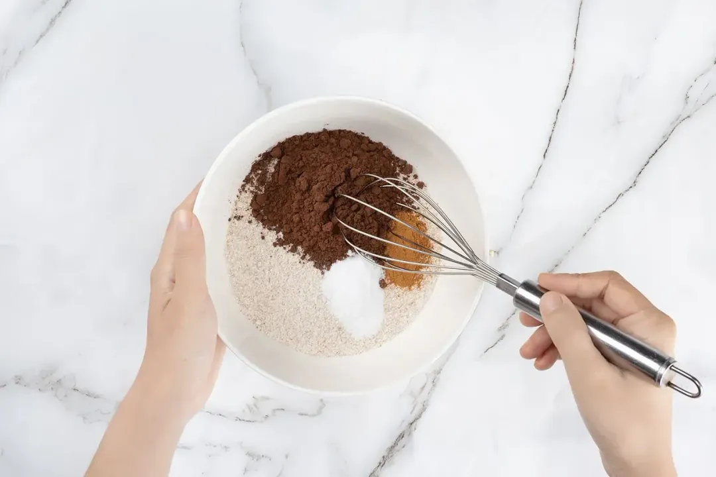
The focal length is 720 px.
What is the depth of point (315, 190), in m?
0.511
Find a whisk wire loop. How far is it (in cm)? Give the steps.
Position in the image: (434, 218)
Endpoints: (338, 194), (495, 279)
Apparent span = sqrt((495 - 338)**2 + (279 - 194)**2) = 179 px
Real span ~ 13.2 cm
Depth = focal length * real span / apparent span = 720 * 13.2 / 179 = 53.1 cm
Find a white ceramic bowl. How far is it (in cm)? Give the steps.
Position in the image: (445, 289)
Endpoints: (333, 99), (355, 393)
Apparent span = sqrt((355 - 333)**2 + (393 - 99)**2) = 295 px
Real span ~ 21.4 cm
Depth = focal length * real span / apparent span = 720 * 21.4 / 295 = 52.2 cm
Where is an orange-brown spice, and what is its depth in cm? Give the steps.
Position in the image: (406, 253)
Endpoints: (404, 287), (410, 212)
Apparent span = sqrt((410 - 404)**2 + (287 - 212)**2) = 75 px
Real span ~ 5.7 cm
Depth = focal length * real span / apparent span = 720 * 5.7 / 75 = 54.7 cm
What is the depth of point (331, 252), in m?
0.526
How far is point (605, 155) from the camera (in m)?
0.561
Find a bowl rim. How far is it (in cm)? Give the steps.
Position in the image: (478, 206)
Endpoints: (304, 99), (396, 381)
Apparent span = sqrt((396 - 304)**2 + (381 - 99)**2) = 297 px
Real span ~ 20.2 cm
Depth = focal length * real span / apparent span = 720 * 20.2 / 297 = 49.0 cm
